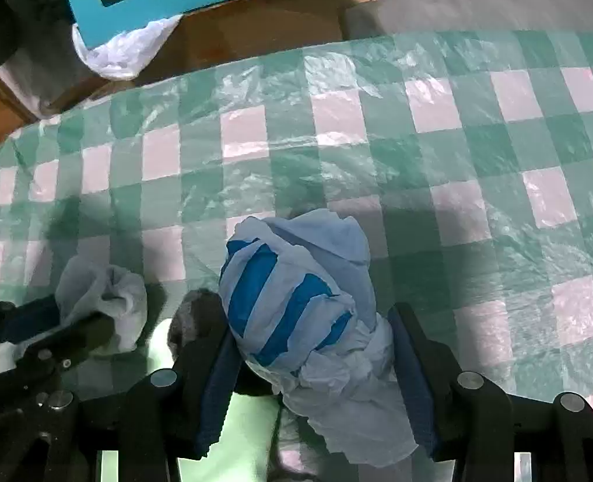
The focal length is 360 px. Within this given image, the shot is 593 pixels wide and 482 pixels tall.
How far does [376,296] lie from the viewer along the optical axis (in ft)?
0.609

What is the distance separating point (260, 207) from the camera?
20.8 cm

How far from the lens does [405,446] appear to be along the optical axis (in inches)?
3.94

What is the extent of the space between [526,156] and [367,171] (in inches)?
3.98

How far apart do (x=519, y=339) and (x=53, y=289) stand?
0.299m

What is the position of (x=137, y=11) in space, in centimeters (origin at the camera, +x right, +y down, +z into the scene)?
(-19.6, -26.9, 33.6)

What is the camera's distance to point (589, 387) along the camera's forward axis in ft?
0.455

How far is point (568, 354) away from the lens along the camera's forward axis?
0.149 meters

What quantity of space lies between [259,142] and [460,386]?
181 mm

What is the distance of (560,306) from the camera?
15.8 centimetres

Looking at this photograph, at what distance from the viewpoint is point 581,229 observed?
0.163m

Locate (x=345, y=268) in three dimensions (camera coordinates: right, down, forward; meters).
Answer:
(0.015, 0.008, 0.111)

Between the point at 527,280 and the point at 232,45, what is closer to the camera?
the point at 527,280

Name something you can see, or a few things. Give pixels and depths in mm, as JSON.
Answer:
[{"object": "grey sock", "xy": [106, 290], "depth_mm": 169}]

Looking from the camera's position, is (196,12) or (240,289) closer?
(240,289)

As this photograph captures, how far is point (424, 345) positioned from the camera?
0.091 metres

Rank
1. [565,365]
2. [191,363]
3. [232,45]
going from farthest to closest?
1. [232,45]
2. [565,365]
3. [191,363]

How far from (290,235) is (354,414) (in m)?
0.059
